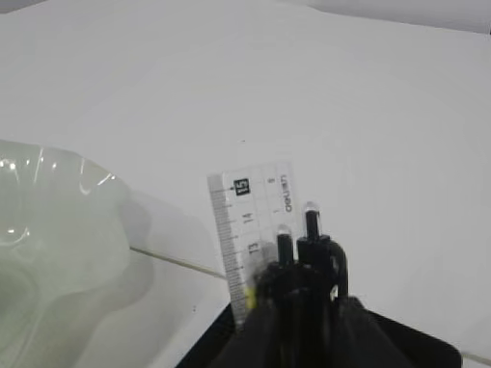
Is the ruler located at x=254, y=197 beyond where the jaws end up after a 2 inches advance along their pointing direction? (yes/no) No
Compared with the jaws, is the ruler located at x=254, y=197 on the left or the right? Left
